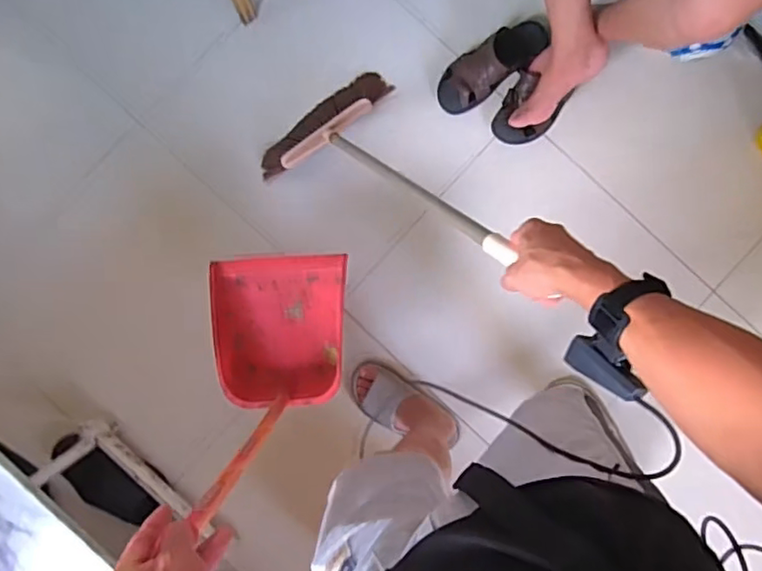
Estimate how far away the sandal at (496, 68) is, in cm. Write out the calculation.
Endpoints: (439, 104), (545, 24)
Physical size ≈ 28.9 cm
Size in pixels = sqrt((545 - 439)^2 + (104 - 24)^2) = 133 px
Focal length ≈ 600 px
Distance = focal length * physical size / size in pixels = 600 * 28.9 / 133 = 130.4 cm
